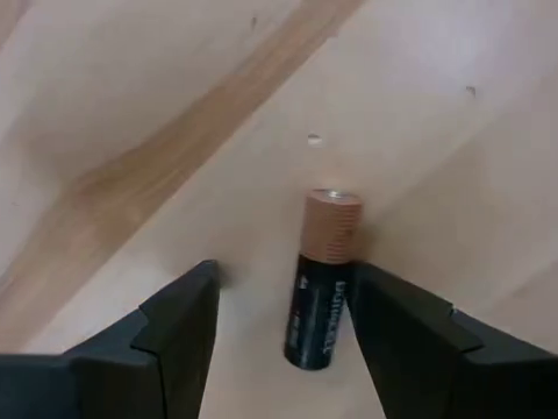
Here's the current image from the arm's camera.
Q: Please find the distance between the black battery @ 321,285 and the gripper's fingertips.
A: 0.015 metres
